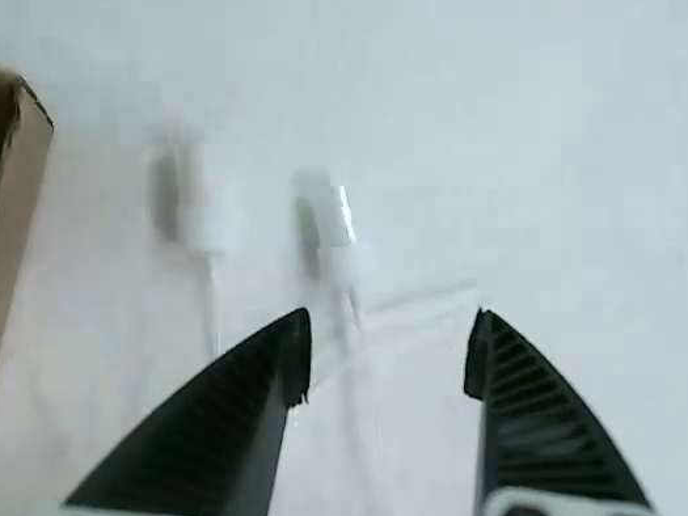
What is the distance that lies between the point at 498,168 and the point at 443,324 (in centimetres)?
8.5

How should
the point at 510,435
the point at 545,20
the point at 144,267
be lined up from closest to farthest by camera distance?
the point at 510,435 → the point at 144,267 → the point at 545,20

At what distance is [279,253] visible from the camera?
0.826 feet

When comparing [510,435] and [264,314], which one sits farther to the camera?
[264,314]

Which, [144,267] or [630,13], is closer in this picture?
[144,267]

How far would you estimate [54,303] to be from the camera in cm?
22.6

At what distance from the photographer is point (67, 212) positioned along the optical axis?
9.23 inches

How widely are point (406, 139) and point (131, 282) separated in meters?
0.139

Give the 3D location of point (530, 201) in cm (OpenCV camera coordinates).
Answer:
(9.2, -2.8, 29.1)

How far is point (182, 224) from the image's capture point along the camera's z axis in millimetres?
244

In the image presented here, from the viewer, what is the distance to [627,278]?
29.6 cm

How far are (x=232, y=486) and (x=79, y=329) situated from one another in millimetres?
158

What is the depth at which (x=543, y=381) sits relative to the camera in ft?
0.364

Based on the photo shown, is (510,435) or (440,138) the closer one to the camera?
(510,435)

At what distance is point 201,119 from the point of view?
0.844ft

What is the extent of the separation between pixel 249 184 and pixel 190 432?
0.167 m

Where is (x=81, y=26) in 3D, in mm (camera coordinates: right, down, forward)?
(-110, -97, 255)

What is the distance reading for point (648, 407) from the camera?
0.284 metres

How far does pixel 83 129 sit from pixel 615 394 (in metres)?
0.266

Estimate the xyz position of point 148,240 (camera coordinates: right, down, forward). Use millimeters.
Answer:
(-78, -7, 239)

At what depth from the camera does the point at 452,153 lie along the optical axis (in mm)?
286

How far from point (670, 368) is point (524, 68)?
0.170 metres

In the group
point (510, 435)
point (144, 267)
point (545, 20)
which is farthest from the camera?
point (545, 20)
